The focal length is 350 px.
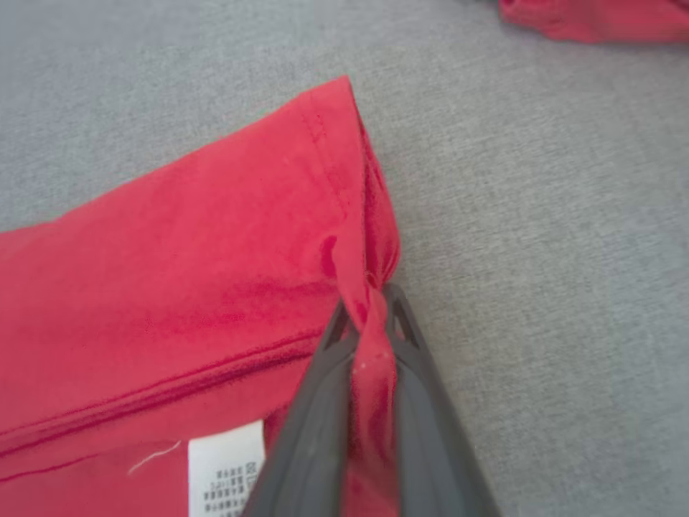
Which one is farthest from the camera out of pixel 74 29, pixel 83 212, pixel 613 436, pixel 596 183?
pixel 74 29

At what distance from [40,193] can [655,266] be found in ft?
0.81

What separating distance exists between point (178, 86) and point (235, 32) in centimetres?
3.8

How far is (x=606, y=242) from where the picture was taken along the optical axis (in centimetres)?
11.3

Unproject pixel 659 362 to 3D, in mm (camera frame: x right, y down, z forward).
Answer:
(101, 33, 99)

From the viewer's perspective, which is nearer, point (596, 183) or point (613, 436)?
point (613, 436)

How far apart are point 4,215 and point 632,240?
0.837 feet

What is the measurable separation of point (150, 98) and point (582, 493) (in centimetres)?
23.0

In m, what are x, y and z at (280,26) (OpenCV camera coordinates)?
(-0.029, -0.108, 0.175)

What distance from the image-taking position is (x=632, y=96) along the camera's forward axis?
0.421ft

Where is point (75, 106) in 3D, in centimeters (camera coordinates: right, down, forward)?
(-12.8, -7.2, 18.4)

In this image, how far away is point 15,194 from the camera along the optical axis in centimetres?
17.0

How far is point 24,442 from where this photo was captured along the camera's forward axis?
0.13 m

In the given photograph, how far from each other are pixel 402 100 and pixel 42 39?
0.21 metres

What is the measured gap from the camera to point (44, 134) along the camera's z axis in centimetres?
18.1

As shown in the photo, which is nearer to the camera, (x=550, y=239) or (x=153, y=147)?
(x=550, y=239)

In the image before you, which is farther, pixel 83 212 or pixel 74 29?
pixel 74 29

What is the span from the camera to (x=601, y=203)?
0.384 feet

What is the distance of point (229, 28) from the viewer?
18.2 cm

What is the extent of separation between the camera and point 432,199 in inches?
5.09

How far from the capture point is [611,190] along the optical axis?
0.12 m

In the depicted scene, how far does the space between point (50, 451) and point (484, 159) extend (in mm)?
188

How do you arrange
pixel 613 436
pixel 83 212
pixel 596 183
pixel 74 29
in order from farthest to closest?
pixel 74 29 → pixel 83 212 → pixel 596 183 → pixel 613 436
